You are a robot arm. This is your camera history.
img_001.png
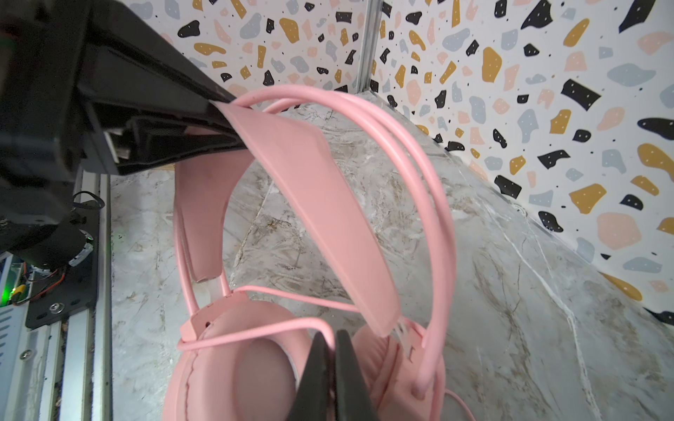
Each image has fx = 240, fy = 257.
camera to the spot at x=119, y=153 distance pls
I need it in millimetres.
119 millimetres
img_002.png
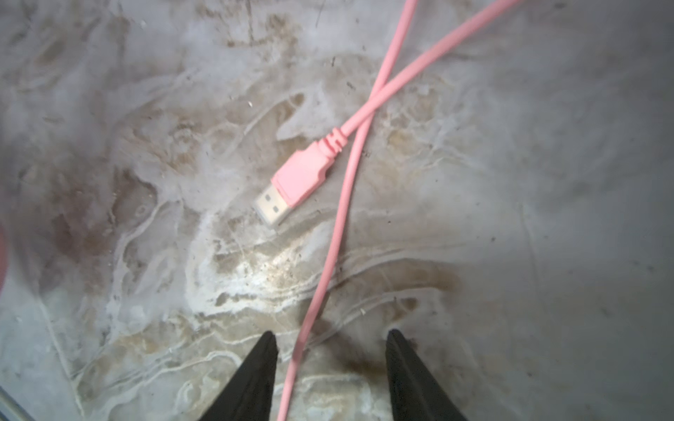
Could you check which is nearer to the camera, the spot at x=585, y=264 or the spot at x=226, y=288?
the spot at x=585, y=264
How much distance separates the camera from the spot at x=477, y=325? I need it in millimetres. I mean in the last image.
91 millimetres
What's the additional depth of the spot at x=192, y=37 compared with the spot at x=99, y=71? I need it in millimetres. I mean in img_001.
433 millimetres
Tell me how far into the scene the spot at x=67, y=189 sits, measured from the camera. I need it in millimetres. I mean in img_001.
101 millimetres
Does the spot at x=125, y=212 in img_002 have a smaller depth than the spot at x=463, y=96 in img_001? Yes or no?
yes
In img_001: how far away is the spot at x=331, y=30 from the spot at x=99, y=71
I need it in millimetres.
711 millimetres
